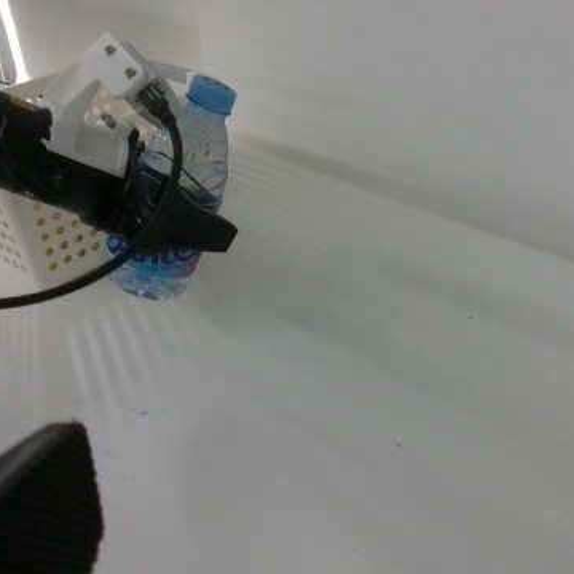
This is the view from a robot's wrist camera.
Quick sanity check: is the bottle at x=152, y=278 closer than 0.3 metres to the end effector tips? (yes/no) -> No
